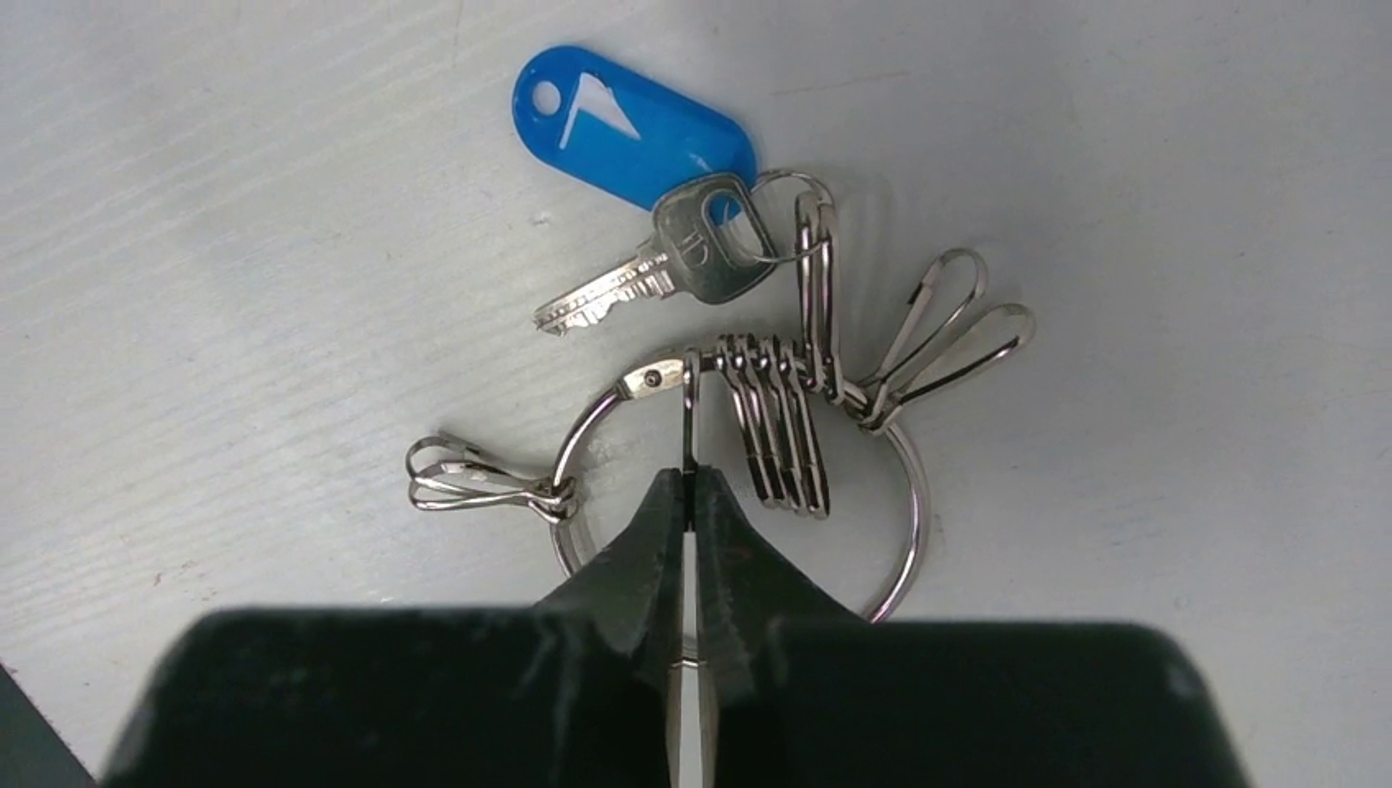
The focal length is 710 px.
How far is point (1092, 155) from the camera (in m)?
0.129
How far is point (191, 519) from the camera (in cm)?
18.2
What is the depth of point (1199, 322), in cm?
13.6
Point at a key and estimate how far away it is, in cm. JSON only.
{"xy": [683, 261], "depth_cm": 13.6}
